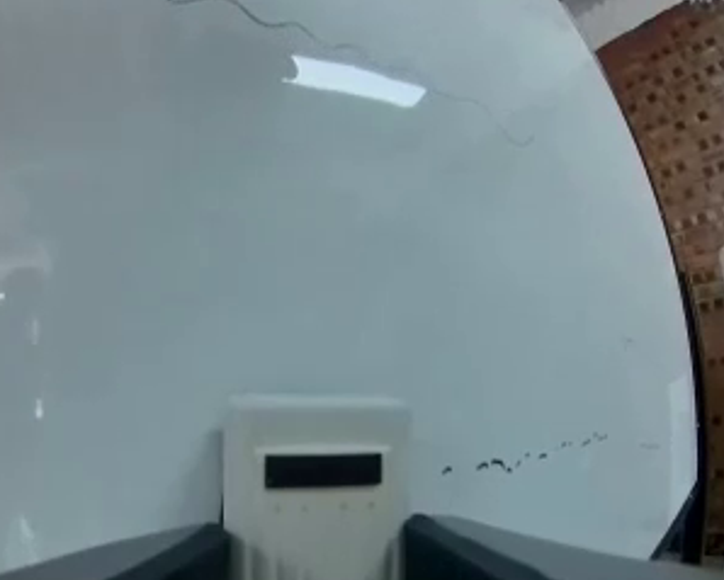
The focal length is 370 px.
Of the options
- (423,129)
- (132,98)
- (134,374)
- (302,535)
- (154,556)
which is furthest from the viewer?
(423,129)

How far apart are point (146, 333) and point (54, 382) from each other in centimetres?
3.4

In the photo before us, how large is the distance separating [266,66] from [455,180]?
0.124m

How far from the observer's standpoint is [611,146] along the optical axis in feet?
1.450

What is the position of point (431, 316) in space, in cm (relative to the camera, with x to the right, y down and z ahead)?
(3.4, 1.3, 18.1)

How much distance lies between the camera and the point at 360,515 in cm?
8.7

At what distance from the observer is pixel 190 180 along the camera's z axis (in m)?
0.132

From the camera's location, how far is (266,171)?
5.98 inches

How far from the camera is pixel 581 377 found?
0.833 ft

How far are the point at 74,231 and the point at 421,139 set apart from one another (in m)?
0.185

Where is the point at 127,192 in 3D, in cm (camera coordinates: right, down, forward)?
(-8.4, -3.8, 11.8)

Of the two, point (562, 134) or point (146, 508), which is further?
point (562, 134)

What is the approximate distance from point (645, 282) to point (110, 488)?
518mm

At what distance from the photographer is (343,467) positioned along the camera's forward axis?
0.088 m

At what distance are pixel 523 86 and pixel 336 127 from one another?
9.99 inches

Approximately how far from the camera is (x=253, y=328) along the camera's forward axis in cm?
13.1

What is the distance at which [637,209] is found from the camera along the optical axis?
1.438 feet

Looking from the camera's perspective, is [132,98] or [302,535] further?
[132,98]

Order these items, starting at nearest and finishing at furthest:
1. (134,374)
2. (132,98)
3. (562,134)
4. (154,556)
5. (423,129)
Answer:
(154,556) → (134,374) → (132,98) → (423,129) → (562,134)

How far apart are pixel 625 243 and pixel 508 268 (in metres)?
0.254

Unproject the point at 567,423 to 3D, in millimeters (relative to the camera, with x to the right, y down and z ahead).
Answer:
(145, 89, 231)

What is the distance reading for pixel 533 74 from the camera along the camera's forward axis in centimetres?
35.7

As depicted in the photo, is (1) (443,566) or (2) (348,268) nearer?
(1) (443,566)
